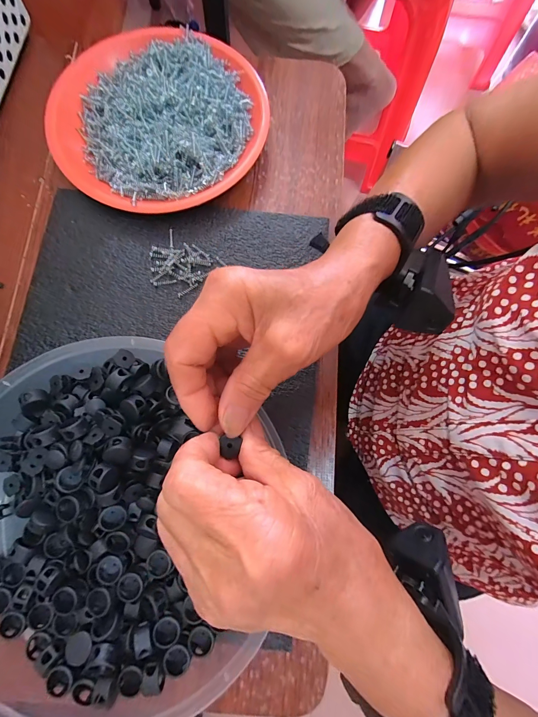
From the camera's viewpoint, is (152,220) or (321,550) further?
(152,220)

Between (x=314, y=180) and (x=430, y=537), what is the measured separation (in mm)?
318

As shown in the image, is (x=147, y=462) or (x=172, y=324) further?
(x=172, y=324)

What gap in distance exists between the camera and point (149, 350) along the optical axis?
218 millimetres

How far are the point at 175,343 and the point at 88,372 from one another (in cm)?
12.1

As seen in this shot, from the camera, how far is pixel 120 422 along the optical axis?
0.658 ft

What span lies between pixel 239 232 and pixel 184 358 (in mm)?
171

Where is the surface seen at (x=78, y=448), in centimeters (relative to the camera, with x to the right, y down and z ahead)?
(-12.3, 5.8, 19.5)

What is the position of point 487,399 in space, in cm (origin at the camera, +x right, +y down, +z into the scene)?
(15.4, 2.9, 21.4)

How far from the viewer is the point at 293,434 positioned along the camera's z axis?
240 mm

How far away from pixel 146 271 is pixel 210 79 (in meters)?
0.189

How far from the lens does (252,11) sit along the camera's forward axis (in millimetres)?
478

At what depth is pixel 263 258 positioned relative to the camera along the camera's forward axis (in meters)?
0.268

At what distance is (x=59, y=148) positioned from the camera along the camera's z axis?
0.268m

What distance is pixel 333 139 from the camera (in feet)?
1.005

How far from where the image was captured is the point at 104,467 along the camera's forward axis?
0.195 metres

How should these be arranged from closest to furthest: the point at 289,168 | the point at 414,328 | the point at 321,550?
the point at 321,550 → the point at 414,328 → the point at 289,168

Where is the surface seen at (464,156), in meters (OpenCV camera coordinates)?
(0.140, -0.145, 0.217)

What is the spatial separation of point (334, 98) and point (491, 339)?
29.6 cm

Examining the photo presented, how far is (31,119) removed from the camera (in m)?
0.310

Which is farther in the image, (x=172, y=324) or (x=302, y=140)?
(x=302, y=140)

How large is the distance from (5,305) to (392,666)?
36.1 centimetres

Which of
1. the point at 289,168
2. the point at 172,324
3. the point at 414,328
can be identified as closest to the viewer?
the point at 414,328
